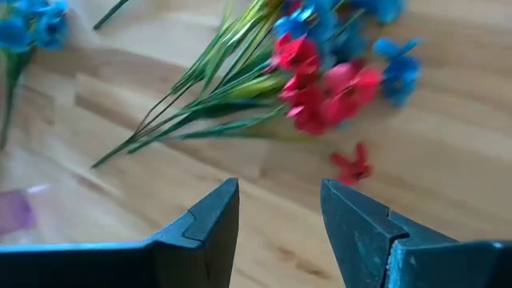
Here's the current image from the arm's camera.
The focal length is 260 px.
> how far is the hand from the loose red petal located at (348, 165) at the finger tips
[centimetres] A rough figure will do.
11 centimetres
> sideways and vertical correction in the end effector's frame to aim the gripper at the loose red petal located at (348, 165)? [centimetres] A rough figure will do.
right by 6 centimetres, then down by 3 centimetres
